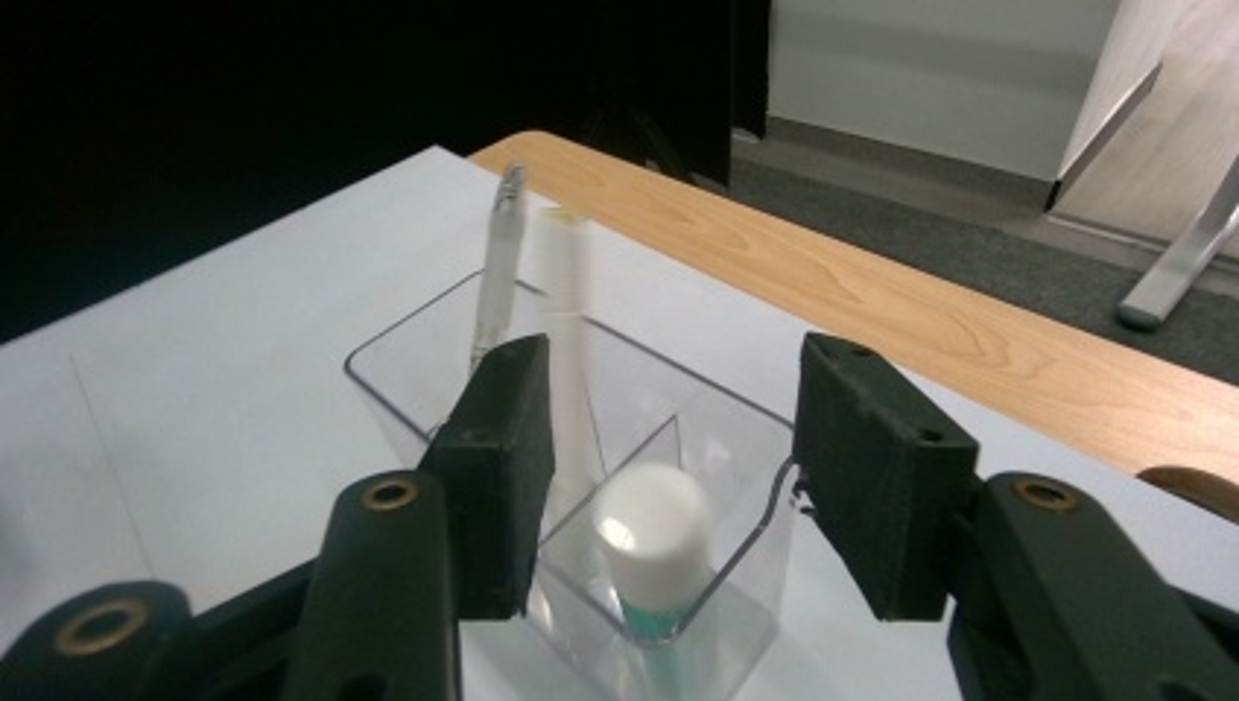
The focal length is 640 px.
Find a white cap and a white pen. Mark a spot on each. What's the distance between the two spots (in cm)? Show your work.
White cap: pixel (653, 503), depth ≈ 14.5 cm
White pen: pixel (509, 197), depth ≈ 20.9 cm
Difference in the image plane ≈ 9.6 cm
Depth difference = 20.9 − 14.5 = 6.4 cm
Total distance = √(difference in the image plane² + depth difference²) = √(9.6² + 6.4²) = 11.5 cm
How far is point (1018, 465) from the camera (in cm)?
25.2
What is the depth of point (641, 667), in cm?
14.0
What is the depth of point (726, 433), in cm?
17.7
